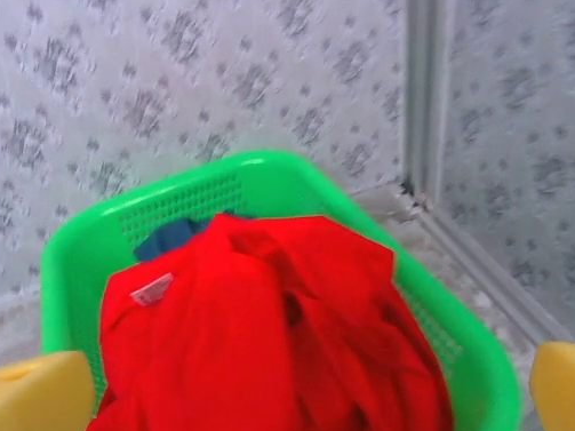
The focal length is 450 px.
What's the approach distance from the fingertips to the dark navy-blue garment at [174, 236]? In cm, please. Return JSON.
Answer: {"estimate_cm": 29.7}
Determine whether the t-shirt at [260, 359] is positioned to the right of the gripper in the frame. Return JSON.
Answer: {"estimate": false}
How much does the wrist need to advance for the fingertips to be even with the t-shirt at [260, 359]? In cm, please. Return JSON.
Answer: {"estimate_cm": 12.5}
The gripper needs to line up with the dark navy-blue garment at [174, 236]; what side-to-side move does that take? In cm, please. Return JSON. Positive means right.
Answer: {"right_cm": -12.5}
